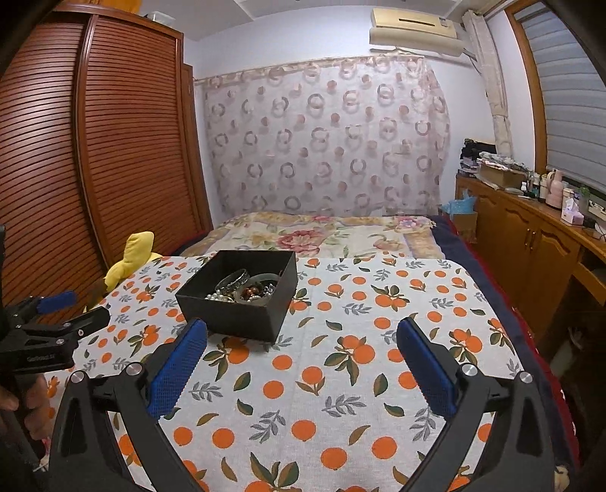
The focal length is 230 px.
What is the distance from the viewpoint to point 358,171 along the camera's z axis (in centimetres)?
196.7

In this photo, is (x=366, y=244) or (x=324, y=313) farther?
(x=366, y=244)

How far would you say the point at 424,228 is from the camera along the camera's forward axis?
47.52 inches

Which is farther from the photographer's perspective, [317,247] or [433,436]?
[317,247]

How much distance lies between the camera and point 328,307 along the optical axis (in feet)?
1.012

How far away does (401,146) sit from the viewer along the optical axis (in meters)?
1.770

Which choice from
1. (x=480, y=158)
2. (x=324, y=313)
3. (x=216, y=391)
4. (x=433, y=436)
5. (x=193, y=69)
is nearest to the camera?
(x=433, y=436)

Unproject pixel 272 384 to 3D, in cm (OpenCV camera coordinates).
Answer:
(-3.0, 12.9, 20.7)

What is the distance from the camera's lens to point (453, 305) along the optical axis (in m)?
0.274

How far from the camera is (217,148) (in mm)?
2065

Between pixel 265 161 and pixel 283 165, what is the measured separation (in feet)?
0.587

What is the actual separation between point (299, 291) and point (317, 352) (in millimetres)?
121

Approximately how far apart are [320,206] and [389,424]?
211.8 centimetres

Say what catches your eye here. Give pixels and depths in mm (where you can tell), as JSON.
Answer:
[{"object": "wooden sideboard", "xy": [530, 235]}, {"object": "slatted wooden wardrobe", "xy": [113, 151], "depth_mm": 673}, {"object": "floral blanket", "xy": [325, 235], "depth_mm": 1264}]

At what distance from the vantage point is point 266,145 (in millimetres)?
1994

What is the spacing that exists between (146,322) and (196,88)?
251.4 centimetres

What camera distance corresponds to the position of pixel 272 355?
0.242m

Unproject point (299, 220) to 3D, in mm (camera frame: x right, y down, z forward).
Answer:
(-14, -229, 1496)
